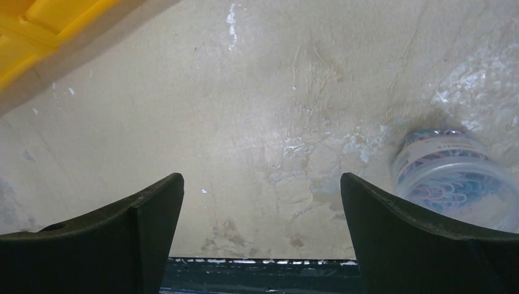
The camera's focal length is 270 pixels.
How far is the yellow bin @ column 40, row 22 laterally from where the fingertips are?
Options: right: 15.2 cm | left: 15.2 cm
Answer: left: 15.2 cm
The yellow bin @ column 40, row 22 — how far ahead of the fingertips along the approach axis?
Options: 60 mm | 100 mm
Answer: 100 mm
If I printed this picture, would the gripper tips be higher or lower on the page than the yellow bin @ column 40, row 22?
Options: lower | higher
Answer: lower
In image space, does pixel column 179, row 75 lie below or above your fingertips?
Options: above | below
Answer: above
